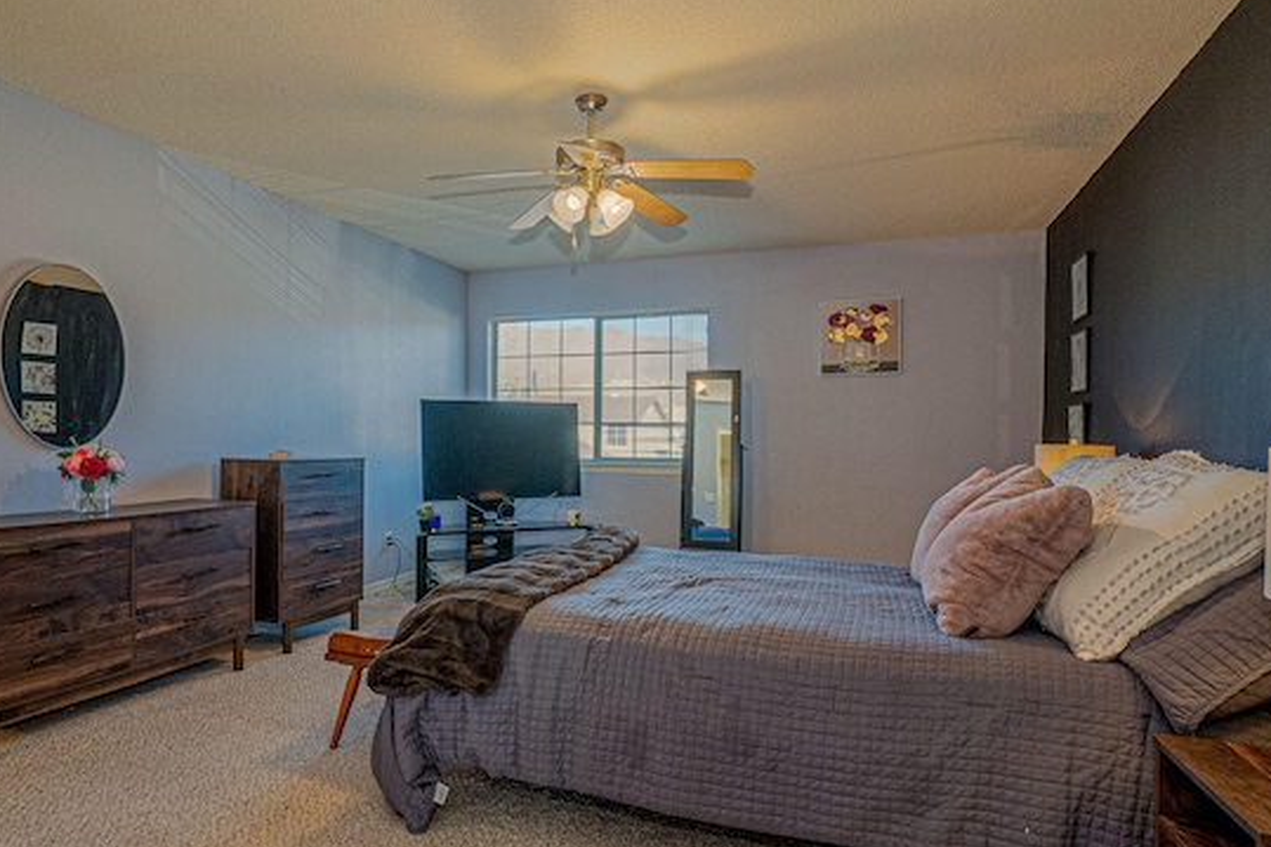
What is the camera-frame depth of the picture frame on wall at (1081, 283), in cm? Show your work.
Edges: (1080, 255), (1080, 321)
Physical span across the line of sight ≈ 34.0 cm
Span in pixels = 321 − 255 = 66 px
Focal length ≈ 760 px
Distance from the camera = focal length × physical span / span in pixels = 760 × 34.0 / 66 = 391.5 cm
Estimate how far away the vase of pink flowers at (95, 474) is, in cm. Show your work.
Edges: (92, 443), (92, 514)
Physical span across the line of sight ≈ 28.2 cm
Span in pixels = 514 − 443 = 71 px
Distance from the camera = focal length × physical span / span in pixels = 760 × 28.2 / 71 = 301.9 cm
